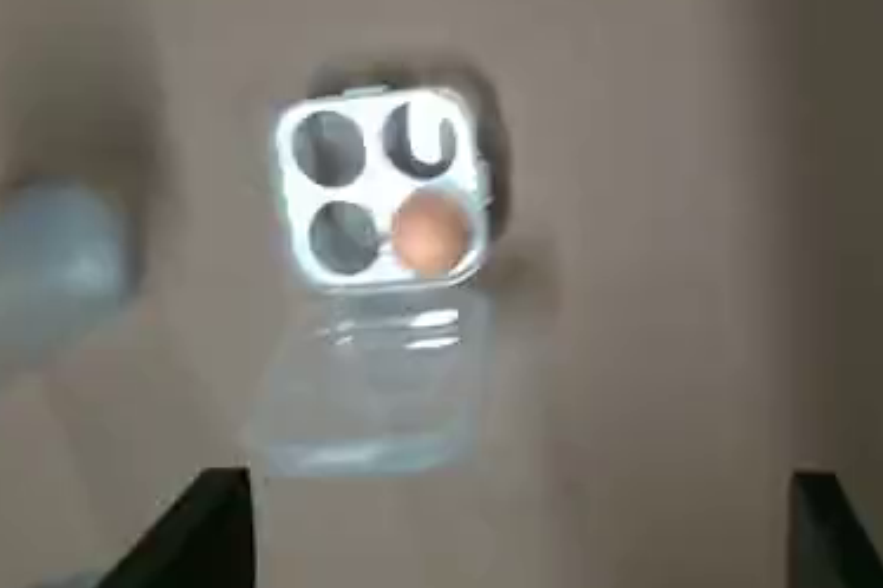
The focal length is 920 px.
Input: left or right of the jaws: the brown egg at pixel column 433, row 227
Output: left
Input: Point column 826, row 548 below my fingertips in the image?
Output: yes
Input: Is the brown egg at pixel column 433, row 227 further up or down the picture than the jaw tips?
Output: up
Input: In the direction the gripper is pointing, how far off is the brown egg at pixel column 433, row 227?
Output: roughly 29.0 cm
